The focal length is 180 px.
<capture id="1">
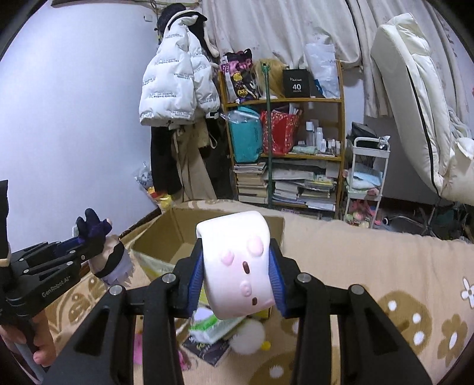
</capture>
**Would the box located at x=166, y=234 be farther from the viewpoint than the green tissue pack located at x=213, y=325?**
Yep.

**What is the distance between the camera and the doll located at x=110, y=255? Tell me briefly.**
Looks like 0.179 m.

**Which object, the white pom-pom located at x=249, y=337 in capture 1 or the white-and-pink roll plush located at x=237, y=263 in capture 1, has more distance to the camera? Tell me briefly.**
The farther one is the white pom-pom.

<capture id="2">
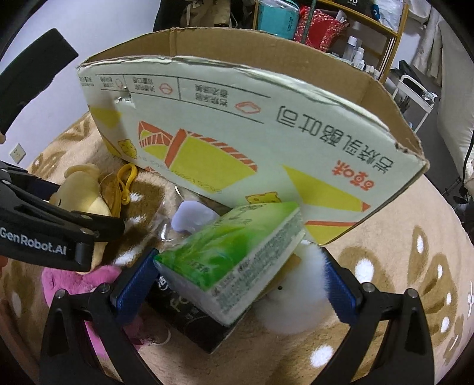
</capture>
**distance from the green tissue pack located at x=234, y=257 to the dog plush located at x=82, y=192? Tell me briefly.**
0.126 m

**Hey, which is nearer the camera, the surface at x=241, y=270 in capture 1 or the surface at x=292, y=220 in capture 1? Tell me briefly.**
It's the surface at x=241, y=270 in capture 1.

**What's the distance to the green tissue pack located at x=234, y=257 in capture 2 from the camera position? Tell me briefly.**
The depth is 0.069 m.

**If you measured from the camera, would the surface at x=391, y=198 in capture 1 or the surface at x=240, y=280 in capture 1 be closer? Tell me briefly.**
The surface at x=240, y=280 in capture 1 is nearer the lens.

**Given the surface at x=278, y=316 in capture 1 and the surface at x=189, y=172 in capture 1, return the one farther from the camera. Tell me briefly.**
the surface at x=189, y=172 in capture 1

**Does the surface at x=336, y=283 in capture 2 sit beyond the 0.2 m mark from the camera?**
Nope.

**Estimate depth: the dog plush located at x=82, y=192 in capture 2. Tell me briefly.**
I'd say 0.104 m.

